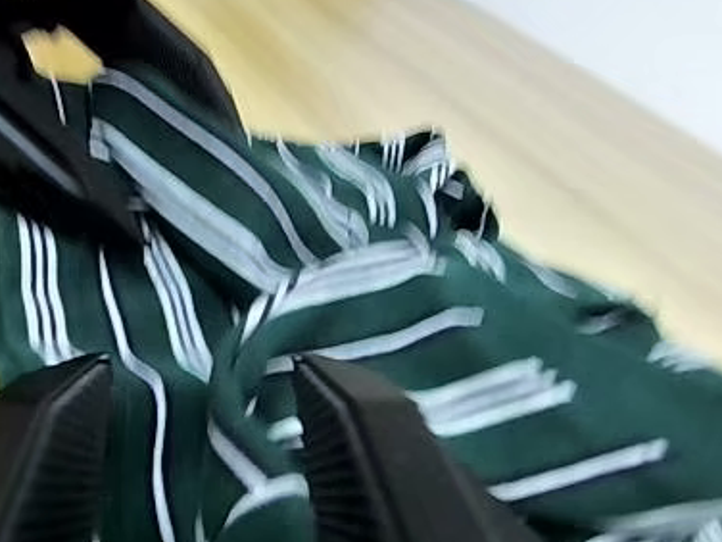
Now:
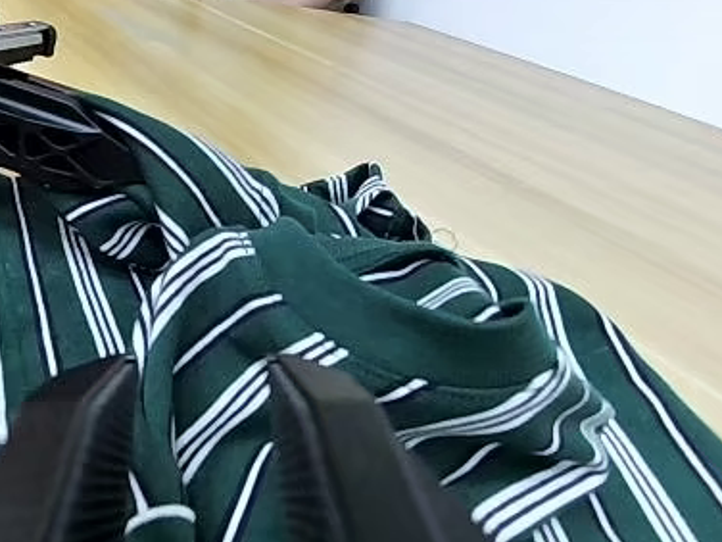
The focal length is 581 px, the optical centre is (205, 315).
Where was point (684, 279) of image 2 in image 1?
out of view
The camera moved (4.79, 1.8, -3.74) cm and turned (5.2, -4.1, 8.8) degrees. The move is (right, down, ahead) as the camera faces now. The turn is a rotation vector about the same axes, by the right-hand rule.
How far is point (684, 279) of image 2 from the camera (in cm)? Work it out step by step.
In image 1: out of view, so can't triangulate
Estimated depth ≈ 31.8 cm
